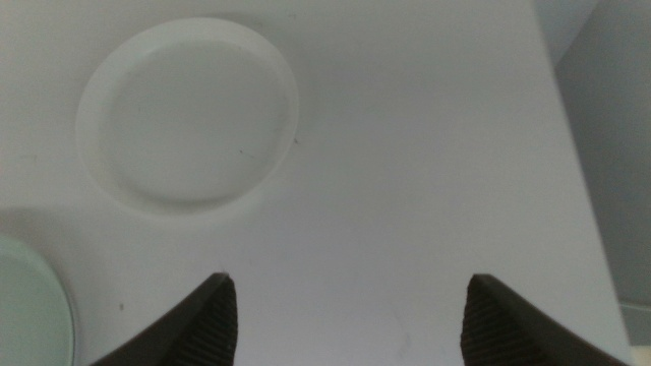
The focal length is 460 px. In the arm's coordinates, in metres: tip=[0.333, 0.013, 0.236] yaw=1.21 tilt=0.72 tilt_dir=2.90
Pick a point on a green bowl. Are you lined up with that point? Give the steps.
Green bowl: at (31, 305)
Spot straight below the gripper: (365, 339)
Gap right in the picture ≈ -0.262 m
Gap up in the picture ≈ 0.022 m
Picture right, in the arm's axes = (cos(yaw), sin(yaw)) = (cos(1.21), sin(1.21)) = (0.353, 0.936)
Picture up, in the arm's axes = (-sin(yaw), cos(yaw)) = (-0.936, 0.353)
Move = gap right × picture right + gap up × picture up = -0.262 × (0.353, 0.936) + 0.022 × (-0.936, 0.353) = (-0.113, -0.237) m
Goal = tip + move = (0.333, 0.013) + (-0.113, -0.237) = (0.220, -0.224) m
Distance to move = √((-0.113)² + (-0.237)²) = 0.263 m
Lined up (within 0.02 m)? 0.263 ≥ 0.02, so no
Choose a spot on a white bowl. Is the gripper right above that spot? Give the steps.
White bowl: at (188, 114)
Spot straight below the gripper: (365, 339)
Gap right in the picture ≈ -0.151 m
Gap up in the picture ≈ 0.186 m
Picture right, in the arm's axes = (cos(yaw), sin(yaw)) = (cos(1.21), sin(1.21)) = (0.353, 0.936)
Picture up, in the arm's axes = (-sin(yaw), cos(yaw)) = (-0.936, 0.353)
Move = gap right × picture right + gap up × picture up = -0.151 × (0.353, 0.936) + 0.186 × (-0.936, 0.353) = (-0.227, -0.076) m
Goal = tip + move = (0.333, 0.013) + (-0.227, -0.076) = (0.106, -0.063) m
Distance to move = √((-0.227)² + (-0.076)²) = 0.239 m
Lined up (within 0.02 m)? 0.239 ≥ 0.02, so no
